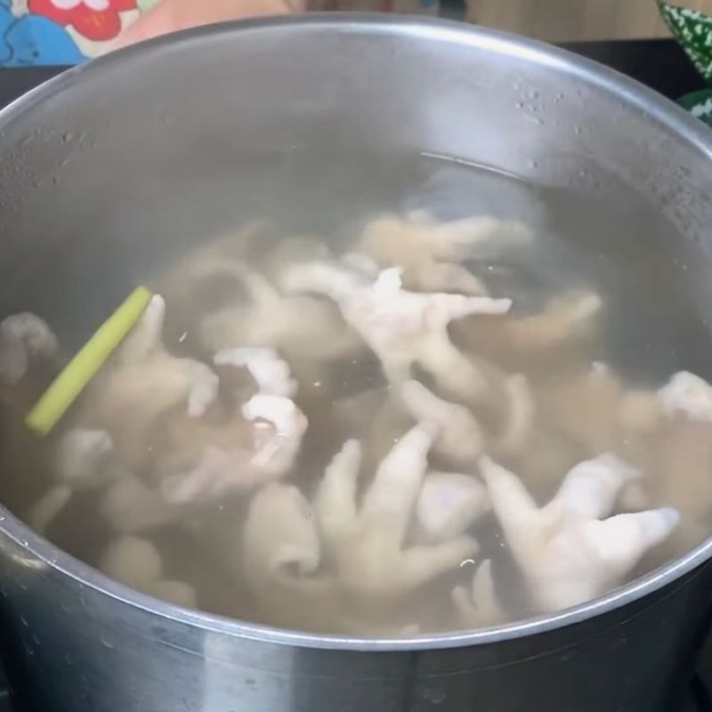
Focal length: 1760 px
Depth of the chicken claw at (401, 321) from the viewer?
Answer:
~64.2 centimeters
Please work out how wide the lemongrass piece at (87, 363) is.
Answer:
~0.9 centimeters
